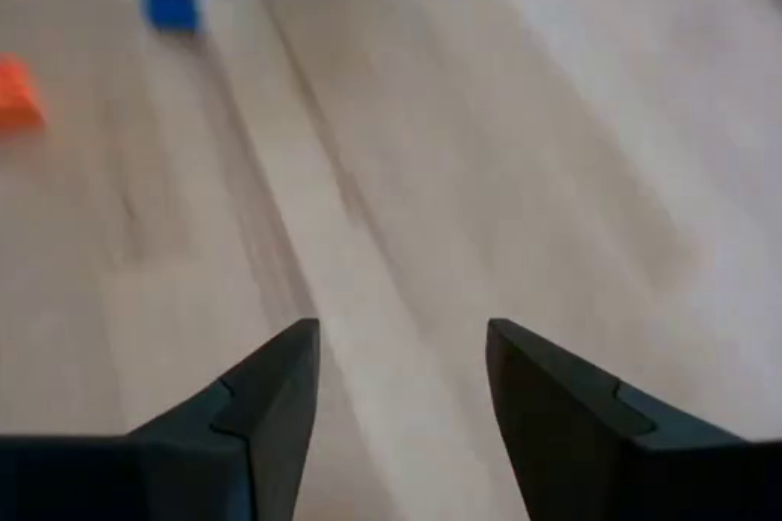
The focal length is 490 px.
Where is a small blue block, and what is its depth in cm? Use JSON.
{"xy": [171, 11], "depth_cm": 29.8}
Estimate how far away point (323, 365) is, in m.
0.227
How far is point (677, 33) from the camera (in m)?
0.403
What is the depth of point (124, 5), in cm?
31.7
